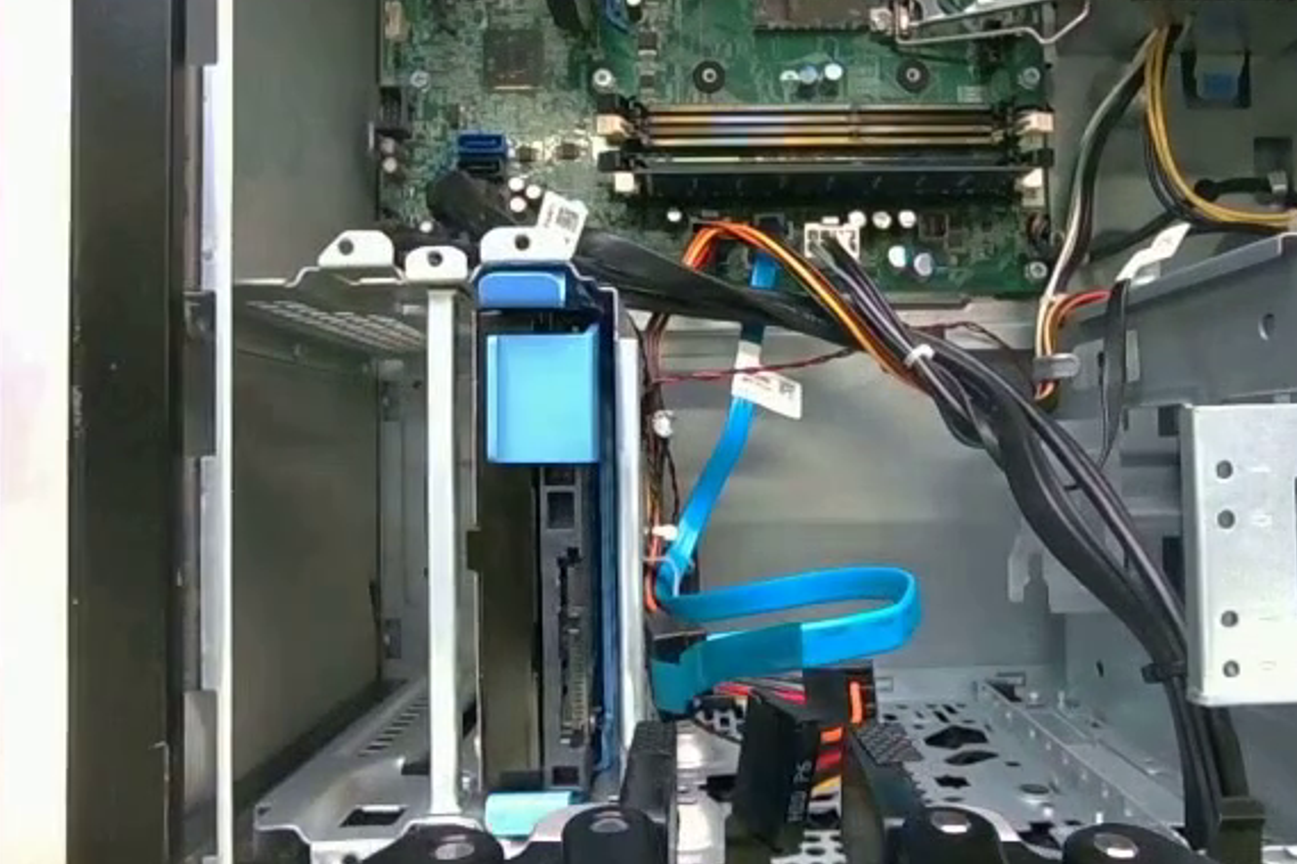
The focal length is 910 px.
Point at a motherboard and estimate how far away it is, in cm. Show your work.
Location: (637, 37)
Edge pixels: (381, 77), (1045, 77)
Size in pixels = 1045 - 381 = 664 px
True size ≈ 24.2 cm
Depth = focal length * true size / size in pixels = 910 * 24.2 / 664 = 33.2 cm
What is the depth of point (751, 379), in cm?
28.0
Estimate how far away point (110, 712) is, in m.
0.16
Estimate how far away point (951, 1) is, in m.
0.33
